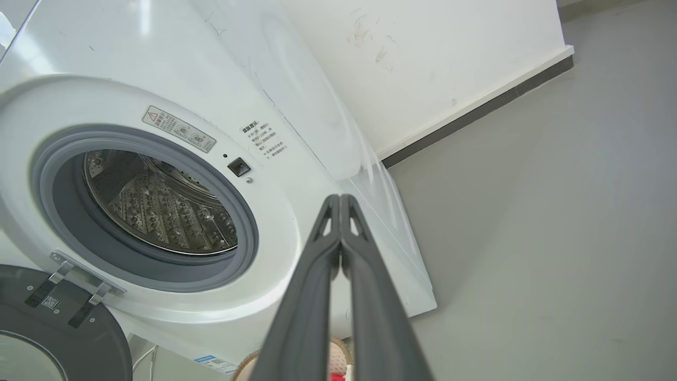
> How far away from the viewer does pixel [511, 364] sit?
I'd say 41.6cm.
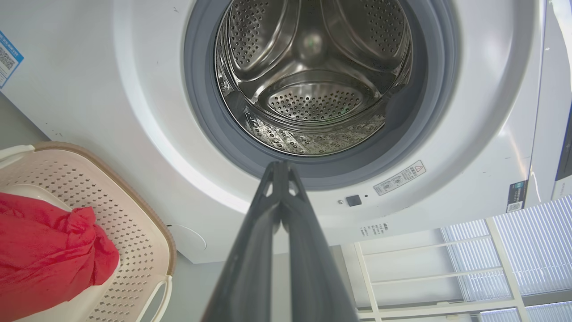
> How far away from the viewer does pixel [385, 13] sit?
I'd say 50.5cm.
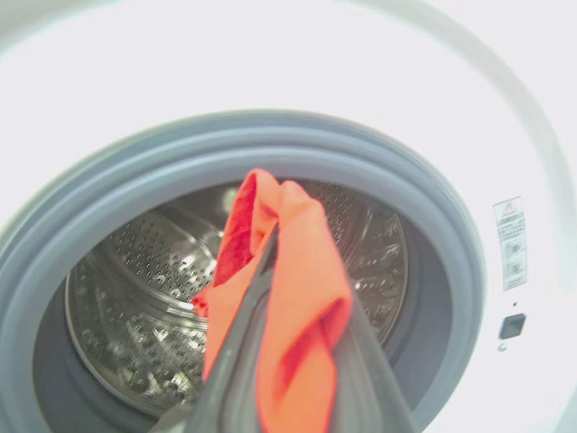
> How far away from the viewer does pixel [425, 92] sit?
I'd say 14.7cm.
